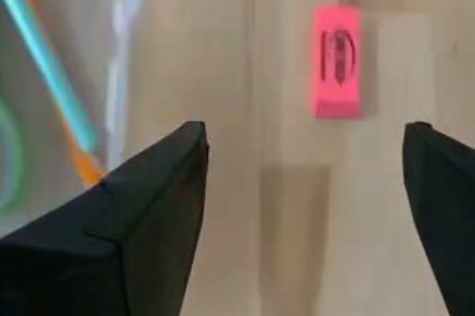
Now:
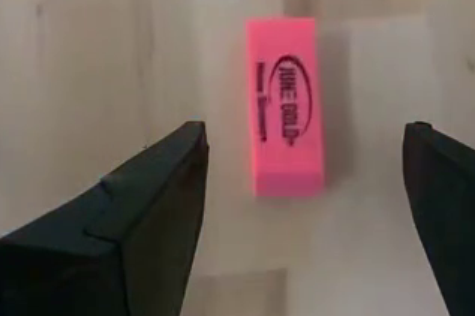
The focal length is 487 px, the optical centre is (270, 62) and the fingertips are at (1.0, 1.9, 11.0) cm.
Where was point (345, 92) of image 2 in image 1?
[375, 56]
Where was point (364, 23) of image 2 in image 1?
[389, 15]
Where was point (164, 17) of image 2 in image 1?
out of view
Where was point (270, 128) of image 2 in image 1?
[328, 73]
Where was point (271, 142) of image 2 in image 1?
[328, 82]
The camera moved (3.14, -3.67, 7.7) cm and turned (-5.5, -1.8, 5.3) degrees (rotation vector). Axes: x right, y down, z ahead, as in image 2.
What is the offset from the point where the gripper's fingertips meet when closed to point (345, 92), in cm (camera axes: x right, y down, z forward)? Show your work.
In image 1: (375, 56)
Lens distortion: small
Corrected for the turn = (375, 56) rotated by (5.5, 1.8, -5.3) degrees = (389, -2)
Disparity in y = -2 - 92 = -94 px
Pixels from centre = -2 - 62 = -64 px
Depth = (focal length * move down - pixels from centre * move ahead) / disparity = (487 * (-3.67) - (-64) * 7.7) / (-94) = (-1787.29 - (-492.8)) / (-94) = -1294.49 / (-94) = 13.8 cm
Right of the camera = (x - centre x) * depth / focal length = (345 - 270) * 13.8 / 487 = 2.1 cm
Down from the camera = (y - centre y) * depth / focal length = (92 - 62) * 13.8 / 487 = 0.9 cm
From the fingertips = (right, down, depth) - fingertips = (2.1, 0.9, 13.8) - (1.0, 1.9, 11.0) = (1.1, -1.0, 2.8) cm
Would closing now pinch that exact spot? no
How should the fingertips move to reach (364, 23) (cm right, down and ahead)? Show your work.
In image 1: (389, 15)
Lens distortion: small
Corrected for the turn = (389, 15) rotated by (5.5, 1.8, -5.3) degrees = (400, -45)
Disparity in y = -45 - 23 = -68 px
Pixels from centre = -45 - 62 = -107 px
Depth = (focal length * move down - pixels from centre * move ahead) / disparity = (487 * (-3.67) - (-107) * 7.7) / (-68) = (-1787.29 - (-823.9)) / (-68) = -963.39 / (-68) = 14.2 cm
Right of the camera = (x - centre x) * depth / focal length = (364 - 270) * 14.2 / 487 = 2.7 cm
Down from the camera = (y - centre y) * depth / focal length = (23 - 62) * 14.2 / 487 = -1.1 cm
From the fingertips = (right, down, depth) - fingertips = (2.7, -1.1, 14.2) - (1.0, 1.9, 11.0) = (1.7, -3.0, 3.2) cm
Would closing now pinch that exact spot? no
